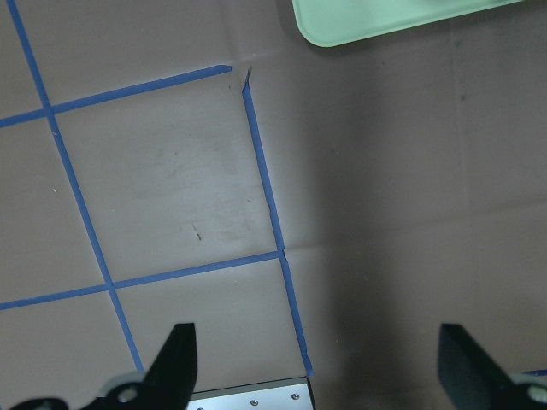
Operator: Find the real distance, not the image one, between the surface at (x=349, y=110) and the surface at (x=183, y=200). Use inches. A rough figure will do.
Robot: About 9 in
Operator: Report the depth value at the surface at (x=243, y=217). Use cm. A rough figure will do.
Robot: About 51 cm
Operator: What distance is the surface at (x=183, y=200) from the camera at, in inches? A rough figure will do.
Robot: About 20 in
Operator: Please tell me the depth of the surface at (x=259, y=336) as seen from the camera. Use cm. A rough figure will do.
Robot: About 55 cm
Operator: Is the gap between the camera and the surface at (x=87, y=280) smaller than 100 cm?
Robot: Yes
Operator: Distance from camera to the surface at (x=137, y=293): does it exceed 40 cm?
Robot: Yes
